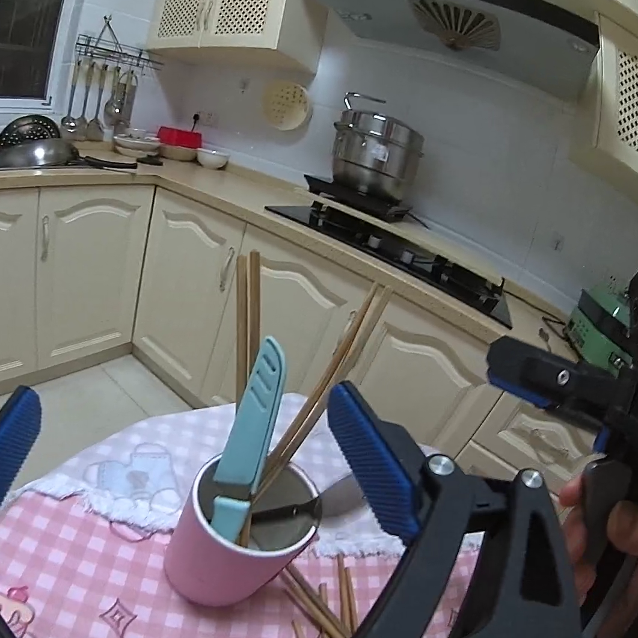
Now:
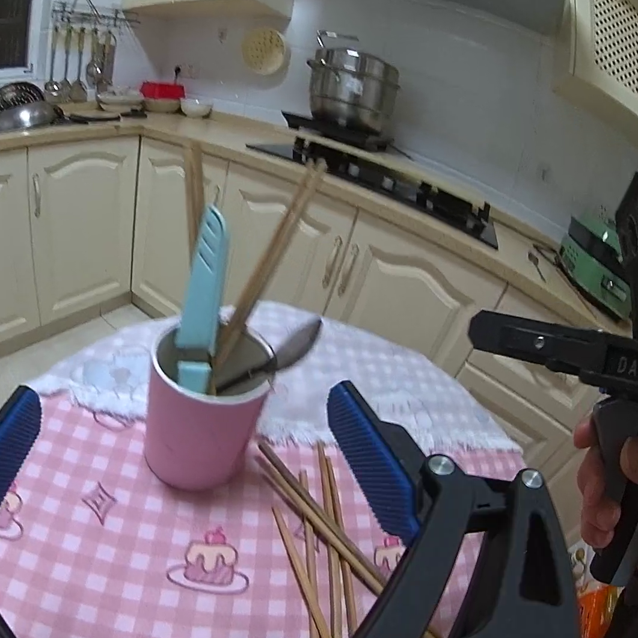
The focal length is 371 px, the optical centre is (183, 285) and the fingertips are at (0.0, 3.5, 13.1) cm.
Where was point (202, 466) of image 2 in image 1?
[230, 592]
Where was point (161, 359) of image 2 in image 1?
[200, 497]
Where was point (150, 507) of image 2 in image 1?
[171, 623]
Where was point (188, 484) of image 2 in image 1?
[211, 602]
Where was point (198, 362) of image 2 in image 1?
[237, 500]
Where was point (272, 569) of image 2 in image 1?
out of view
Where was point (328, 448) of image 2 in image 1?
[347, 558]
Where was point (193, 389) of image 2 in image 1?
[232, 536]
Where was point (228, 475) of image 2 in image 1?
[251, 593]
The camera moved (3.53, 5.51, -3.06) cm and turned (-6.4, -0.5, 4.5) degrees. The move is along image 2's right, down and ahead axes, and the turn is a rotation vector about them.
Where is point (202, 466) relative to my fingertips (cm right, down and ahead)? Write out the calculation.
In image 1: (230, 592)
Lens distortion: too large to triangulate
Depth by eye ~ 23.3 cm
Right of the camera ~ 1.3 cm
Down from the camera ~ 12.4 cm
Offset = (right, down, depth) - fingertips = (1.3, 12.4, 23.3) - (0.0, 3.5, 13.1) = (1.3, 8.9, 10.2) cm
Would closing now pinch that exact spot? no
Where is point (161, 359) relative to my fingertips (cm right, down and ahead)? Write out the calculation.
In image 1: (200, 497)
Lens distortion: too large to triangulate
Depth by eye ~ 23.7 cm
Right of the camera = (x - centre x) * depth / focal length = (161 - 183) * 23.7 / 371 = -1.4 cm
Down from the camera = (y - centre y) * depth / focal length = (359 - 285) * 23.7 / 371 = 4.7 cm
Offset = (right, down, depth) - fingertips = (-1.4, 4.7, 23.7) - (0.0, 3.5, 13.1) = (-1.4, 1.2, 10.6) cm
Would closing now pinch that exact spot? no
